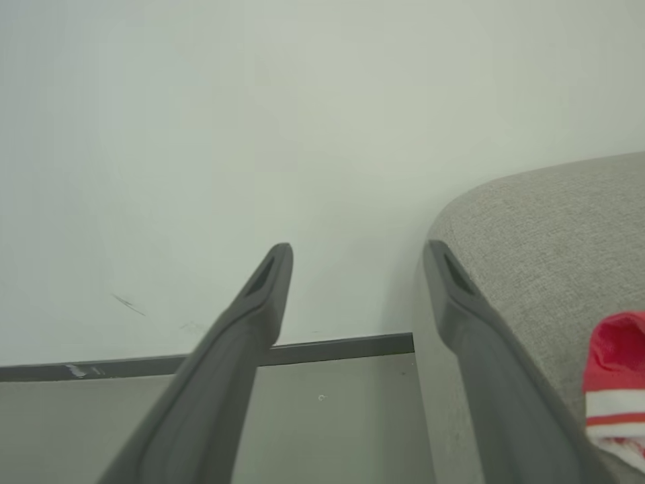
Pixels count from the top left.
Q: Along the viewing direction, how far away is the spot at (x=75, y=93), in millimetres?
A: About 337 mm.
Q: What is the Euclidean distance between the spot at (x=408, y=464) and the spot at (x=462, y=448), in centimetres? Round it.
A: About 29 cm.
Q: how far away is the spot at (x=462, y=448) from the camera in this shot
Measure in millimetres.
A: About 179 mm.
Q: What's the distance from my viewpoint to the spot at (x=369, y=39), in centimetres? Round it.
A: About 29 cm.
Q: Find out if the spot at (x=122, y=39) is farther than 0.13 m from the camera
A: Yes.
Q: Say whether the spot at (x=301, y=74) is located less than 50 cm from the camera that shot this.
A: Yes.
